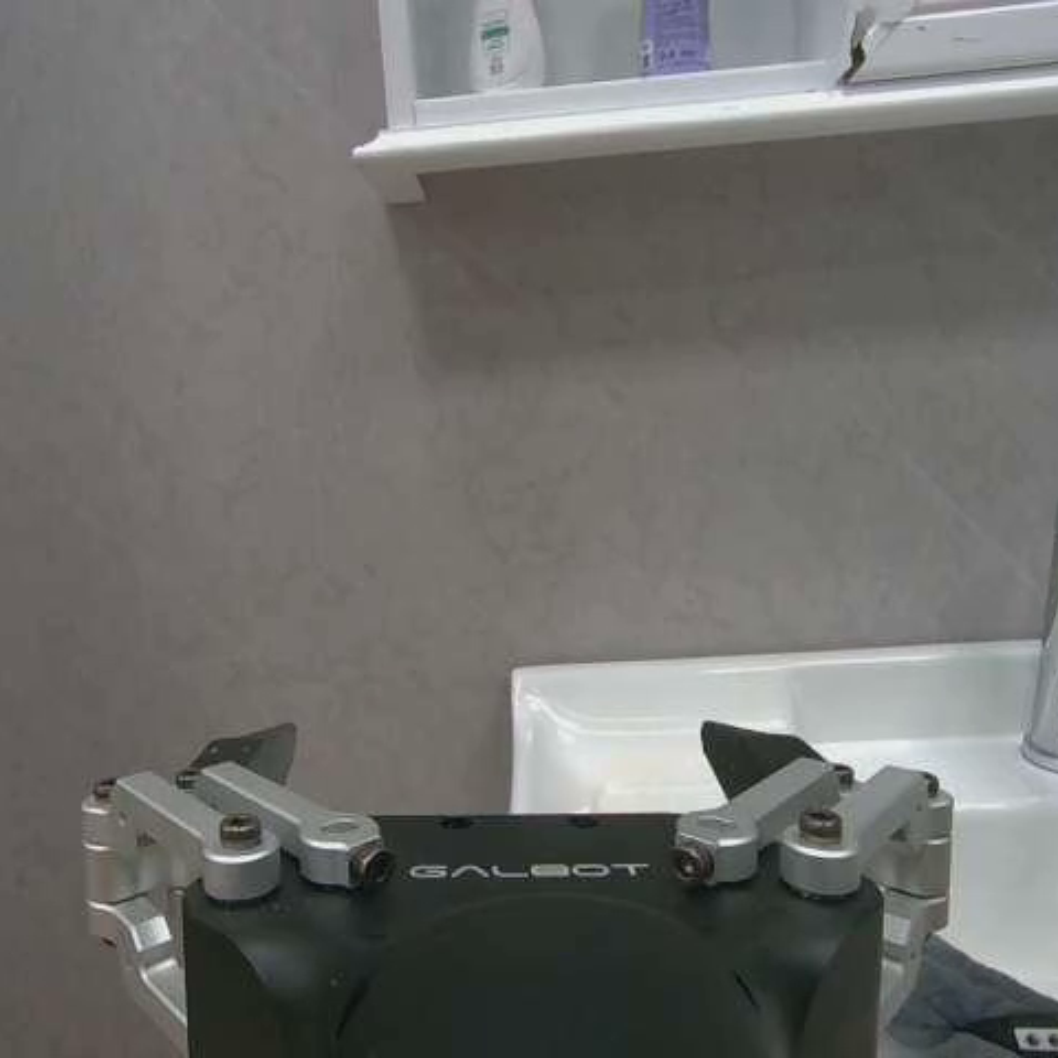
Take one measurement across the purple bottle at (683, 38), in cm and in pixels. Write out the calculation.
Actual size ≈ 4.1 cm
Edges: (642, 38), (708, 38)
Size in pixels = 708 - 642 = 66 px
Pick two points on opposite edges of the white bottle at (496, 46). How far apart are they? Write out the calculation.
Actual size ≈ 4.4 cm
Edges: (472, 46), (543, 46)
Size in pixels = 543 - 472 = 71 px
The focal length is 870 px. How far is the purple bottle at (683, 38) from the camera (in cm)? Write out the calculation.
Distance = focal length × actual size / size in pixels = 870 × 4.1 / 66 = 54.0 cm
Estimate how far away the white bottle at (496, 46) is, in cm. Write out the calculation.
Distance = focal length × actual size / size in pixels = 870 × 4.4 / 71 = 53.9 cm
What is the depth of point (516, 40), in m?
0.537
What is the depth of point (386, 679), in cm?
72.0
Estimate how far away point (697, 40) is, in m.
0.534
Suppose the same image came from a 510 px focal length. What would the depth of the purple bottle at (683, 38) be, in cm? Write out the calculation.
Distance = focal length × actual size / size in pixels = 510 × 4.1 / 66 = 31.7 cm
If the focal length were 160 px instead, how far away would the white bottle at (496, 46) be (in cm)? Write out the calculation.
Distance = focal length × actual size / size in pixels = 160 × 4.4 / 71 = 9.9 cm
